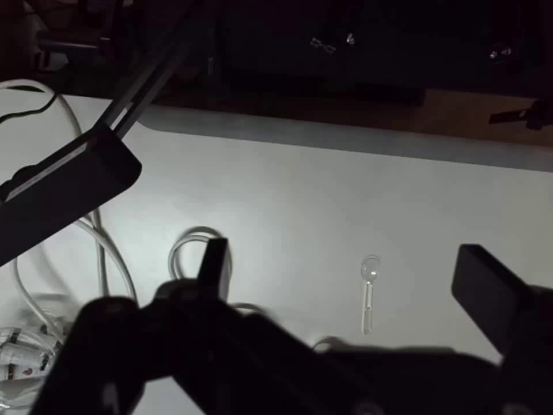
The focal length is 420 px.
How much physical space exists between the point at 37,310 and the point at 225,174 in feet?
1.075

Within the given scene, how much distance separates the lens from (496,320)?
0.441 ft

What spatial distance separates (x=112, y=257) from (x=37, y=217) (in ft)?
1.206

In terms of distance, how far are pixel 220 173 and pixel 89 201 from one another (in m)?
0.351

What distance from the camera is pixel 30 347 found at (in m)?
0.564

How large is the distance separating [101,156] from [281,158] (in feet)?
1.236

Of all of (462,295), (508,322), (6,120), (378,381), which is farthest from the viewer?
(6,120)

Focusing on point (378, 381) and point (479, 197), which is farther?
point (479, 197)

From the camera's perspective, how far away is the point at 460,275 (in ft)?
0.523

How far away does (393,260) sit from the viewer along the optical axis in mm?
618

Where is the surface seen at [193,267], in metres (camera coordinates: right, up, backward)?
(-0.119, -0.087, -0.605)

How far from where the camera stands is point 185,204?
0.588 metres

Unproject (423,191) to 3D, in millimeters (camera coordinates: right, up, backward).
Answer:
(206, 22, -600)

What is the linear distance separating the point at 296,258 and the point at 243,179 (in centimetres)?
13.7

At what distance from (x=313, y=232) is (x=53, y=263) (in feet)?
1.220

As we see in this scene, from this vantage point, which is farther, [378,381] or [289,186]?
[289,186]

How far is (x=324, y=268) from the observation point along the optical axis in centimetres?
61.6

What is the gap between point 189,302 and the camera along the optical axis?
0.111 m

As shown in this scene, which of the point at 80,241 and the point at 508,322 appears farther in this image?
the point at 80,241

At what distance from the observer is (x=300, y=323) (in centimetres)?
63.1

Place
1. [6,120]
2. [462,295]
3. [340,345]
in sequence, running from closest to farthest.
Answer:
[462,295]
[6,120]
[340,345]

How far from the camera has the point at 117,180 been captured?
0.229 m

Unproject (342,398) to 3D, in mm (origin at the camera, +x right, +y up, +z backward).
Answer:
(11, -32, -72)
